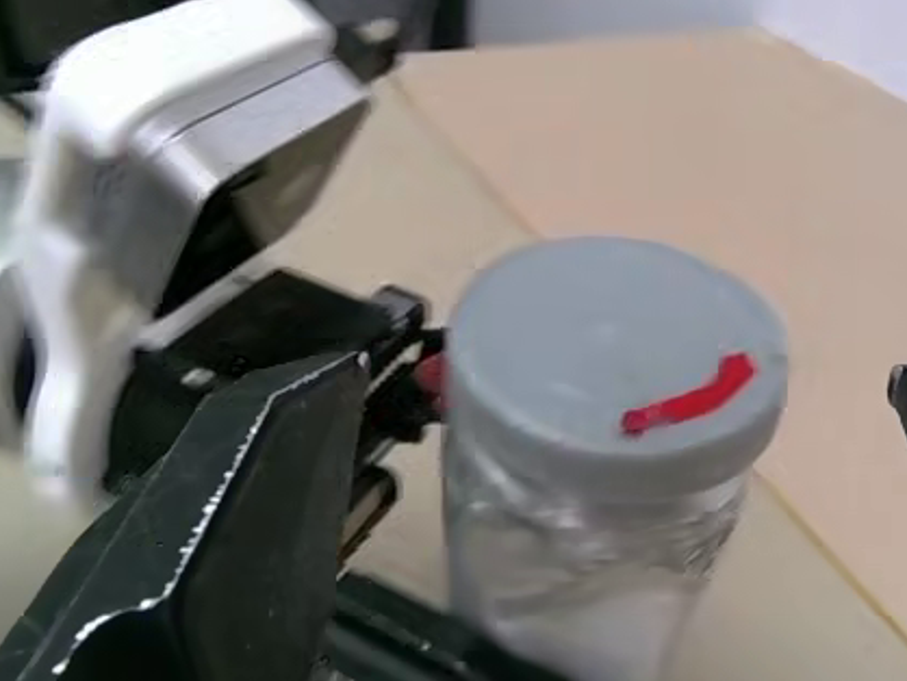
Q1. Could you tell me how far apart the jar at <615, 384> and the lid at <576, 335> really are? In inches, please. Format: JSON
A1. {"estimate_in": 0.4}

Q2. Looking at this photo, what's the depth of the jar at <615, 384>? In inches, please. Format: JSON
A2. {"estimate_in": 4.6}

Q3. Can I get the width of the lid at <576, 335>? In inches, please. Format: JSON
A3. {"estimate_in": 1.9}

